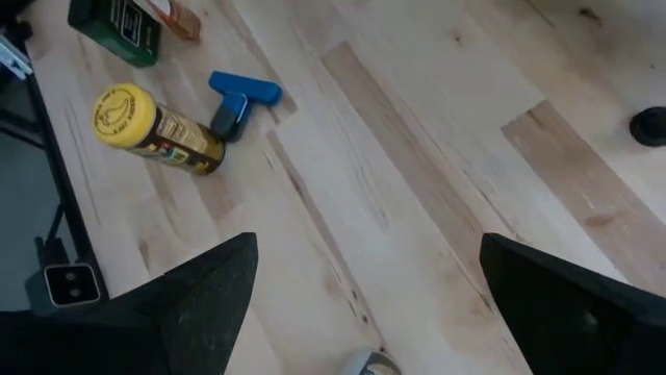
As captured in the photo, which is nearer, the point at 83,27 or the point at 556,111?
the point at 556,111

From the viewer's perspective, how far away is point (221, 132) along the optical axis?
318 mm

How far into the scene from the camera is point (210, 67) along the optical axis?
14.52 inches

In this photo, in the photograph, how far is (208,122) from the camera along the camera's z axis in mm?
355

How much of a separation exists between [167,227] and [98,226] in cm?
9.2

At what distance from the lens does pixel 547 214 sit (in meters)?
0.257

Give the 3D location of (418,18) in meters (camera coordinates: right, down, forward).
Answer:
(0.074, -0.160, 0.315)

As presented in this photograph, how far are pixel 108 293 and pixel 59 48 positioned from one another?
0.336 meters

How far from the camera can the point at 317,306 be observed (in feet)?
0.949

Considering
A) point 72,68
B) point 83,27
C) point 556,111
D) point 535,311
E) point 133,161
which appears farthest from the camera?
point 72,68

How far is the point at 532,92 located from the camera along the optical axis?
27.6 centimetres

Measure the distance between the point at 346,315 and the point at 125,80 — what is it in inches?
14.60

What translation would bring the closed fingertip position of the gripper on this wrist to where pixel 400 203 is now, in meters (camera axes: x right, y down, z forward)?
(0.041, -0.006, 0.178)

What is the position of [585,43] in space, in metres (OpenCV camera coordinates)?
(0.201, -0.119, 0.273)

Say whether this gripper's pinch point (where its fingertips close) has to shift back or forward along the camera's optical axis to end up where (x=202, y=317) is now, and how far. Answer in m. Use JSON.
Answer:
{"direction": "back", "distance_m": 0.037}

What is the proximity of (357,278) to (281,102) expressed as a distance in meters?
0.185

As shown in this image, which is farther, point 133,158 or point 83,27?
point 133,158

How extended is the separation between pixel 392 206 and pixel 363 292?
7.6cm

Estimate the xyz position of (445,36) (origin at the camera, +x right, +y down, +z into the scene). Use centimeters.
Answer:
(9.6, -13.8, 30.4)

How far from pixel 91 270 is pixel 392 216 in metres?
0.313

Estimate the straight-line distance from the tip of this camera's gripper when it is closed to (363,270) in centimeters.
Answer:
18.3

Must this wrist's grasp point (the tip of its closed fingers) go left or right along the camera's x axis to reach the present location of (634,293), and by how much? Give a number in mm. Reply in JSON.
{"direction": "right", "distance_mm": 48}

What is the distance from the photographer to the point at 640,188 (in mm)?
244

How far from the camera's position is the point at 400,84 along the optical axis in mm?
307

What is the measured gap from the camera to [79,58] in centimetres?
42.7

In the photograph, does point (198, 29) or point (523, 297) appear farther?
point (198, 29)

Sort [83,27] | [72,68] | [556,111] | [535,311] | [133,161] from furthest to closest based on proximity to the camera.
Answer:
[72,68] > [133,161] > [83,27] > [556,111] > [535,311]
